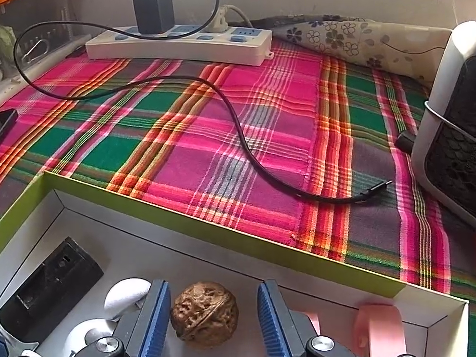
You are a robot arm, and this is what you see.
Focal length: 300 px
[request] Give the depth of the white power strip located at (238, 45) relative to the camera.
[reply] The range from the camera to the white power strip located at (238, 45) is 29.4 centimetres.
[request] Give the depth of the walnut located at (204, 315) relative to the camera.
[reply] The range from the camera to the walnut located at (204, 315) is 11.6 centimetres.
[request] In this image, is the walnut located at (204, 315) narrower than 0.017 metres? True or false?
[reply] False
